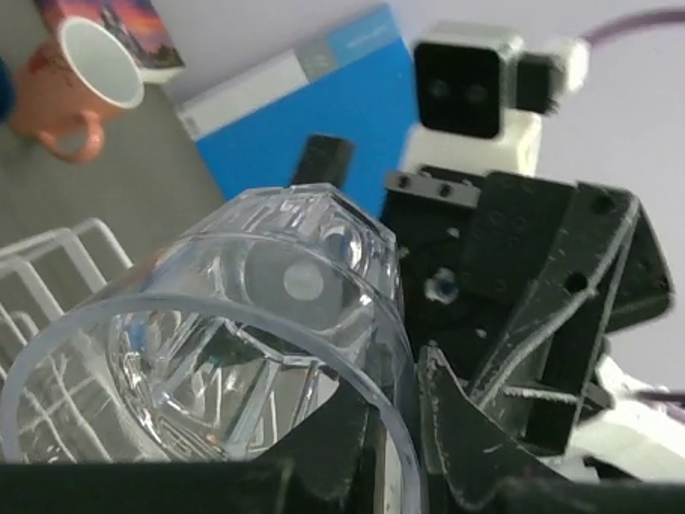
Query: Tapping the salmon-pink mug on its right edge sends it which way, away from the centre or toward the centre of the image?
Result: away from the centre
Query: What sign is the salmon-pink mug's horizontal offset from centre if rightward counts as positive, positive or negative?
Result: negative
